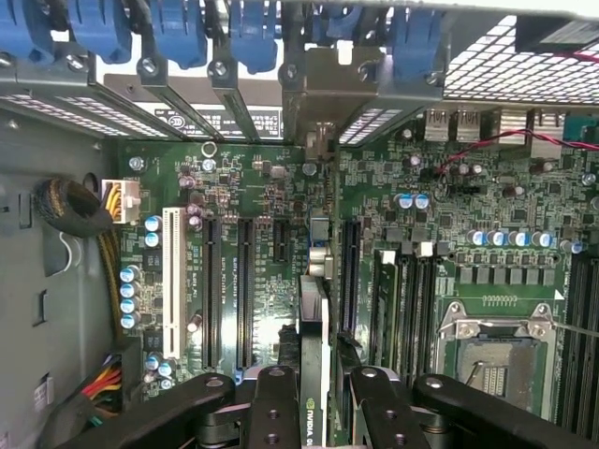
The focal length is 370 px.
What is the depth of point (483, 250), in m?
0.223
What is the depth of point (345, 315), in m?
0.220
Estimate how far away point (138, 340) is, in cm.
21.5
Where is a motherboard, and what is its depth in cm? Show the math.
Location: (447, 259)
Edges: (122, 246), (587, 276)
Size in pixels = √((587 − 122)² + (276 − 246)²) = 466 px
Real size ≈ 28.0 cm
Depth = focal length × real size ÷ size in pixels = 370 × 28.0 ÷ 466 = 22.2 cm
